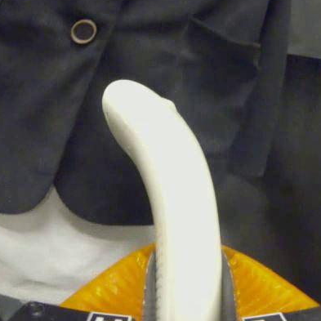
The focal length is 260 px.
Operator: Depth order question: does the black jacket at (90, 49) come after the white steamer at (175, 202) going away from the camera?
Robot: Yes.
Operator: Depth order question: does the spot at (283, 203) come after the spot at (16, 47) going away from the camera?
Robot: Yes.
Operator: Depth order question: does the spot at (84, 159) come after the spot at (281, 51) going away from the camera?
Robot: No.
